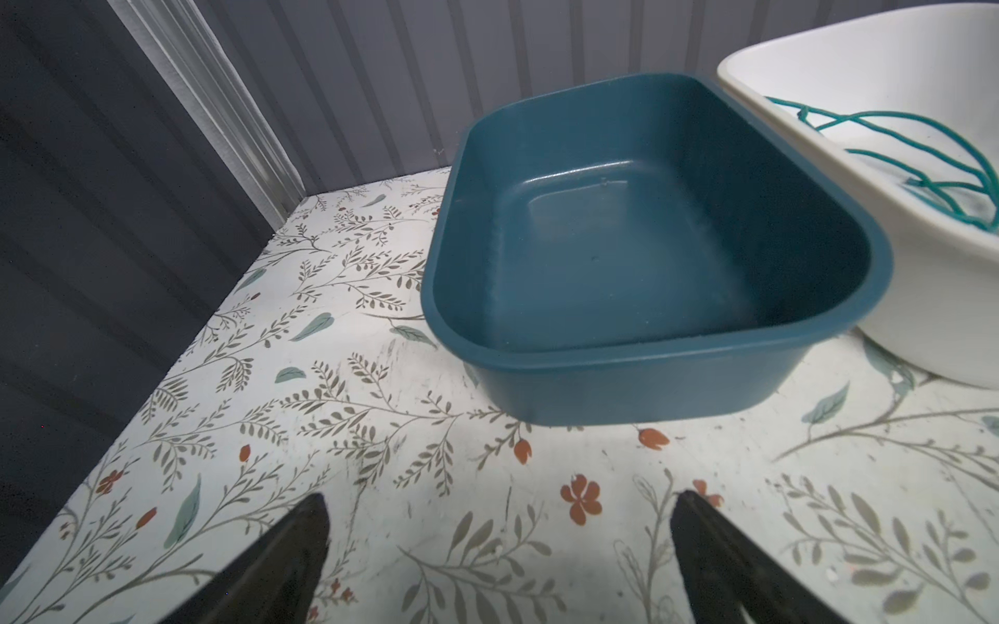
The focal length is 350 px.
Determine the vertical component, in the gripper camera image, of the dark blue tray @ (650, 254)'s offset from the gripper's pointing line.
19 millimeters up
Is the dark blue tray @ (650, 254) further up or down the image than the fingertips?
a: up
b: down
a
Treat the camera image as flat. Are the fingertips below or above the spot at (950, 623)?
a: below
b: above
b
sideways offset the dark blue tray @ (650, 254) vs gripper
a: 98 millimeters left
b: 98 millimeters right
b
